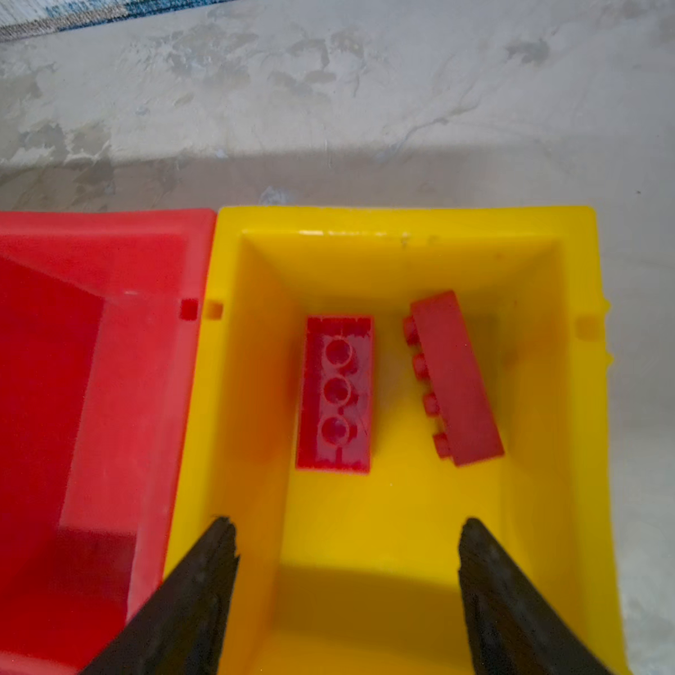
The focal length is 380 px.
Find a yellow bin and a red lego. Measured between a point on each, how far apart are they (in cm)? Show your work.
Yellow bin: at (347, 601), depth ≈ 16.6 cm
Red lego: at (456, 401), depth ≈ 14.7 cm
Offset in the image plane ≈ 9.4 cm
Depth offset = 16.6 − 14.7 = 1.9 cm
Distance = √(offset in the image plane² + depth offset²) = √(9.4² + 1.9²) = 9.6 cm
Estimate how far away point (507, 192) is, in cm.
19.6
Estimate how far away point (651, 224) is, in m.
0.181
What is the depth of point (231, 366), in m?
0.123
